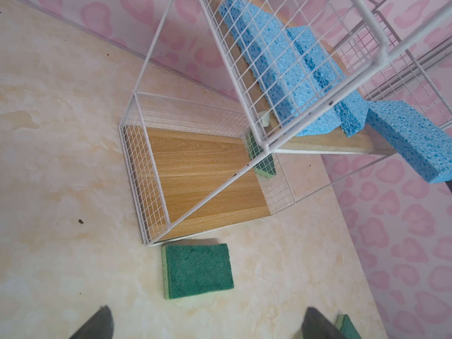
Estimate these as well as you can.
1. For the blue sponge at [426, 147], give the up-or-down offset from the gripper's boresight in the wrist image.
up by 1.8 cm
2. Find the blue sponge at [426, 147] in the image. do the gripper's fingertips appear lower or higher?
lower
